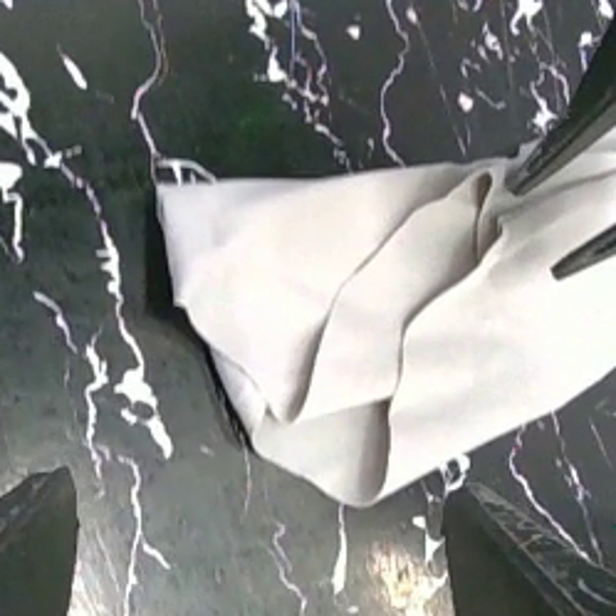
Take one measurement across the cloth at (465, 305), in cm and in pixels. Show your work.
Actual size ≈ 9.7 cm
Edges: (443, 163), (486, 442)
Apparent size = √((486 - 443)² + (442 - 163)²) = 282 px
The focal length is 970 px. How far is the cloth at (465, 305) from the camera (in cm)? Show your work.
Depth = focal length · actual size / apparent size = 970 · 9.7 / 282 = 33.4 cm
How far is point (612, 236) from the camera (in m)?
0.28
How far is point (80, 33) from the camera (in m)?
0.29
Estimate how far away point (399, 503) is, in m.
0.31
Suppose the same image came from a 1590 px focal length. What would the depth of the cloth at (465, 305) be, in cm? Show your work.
Depth = focal length · actual size / apparent size = 1590 · 9.7 / 282 = 54.7 cm
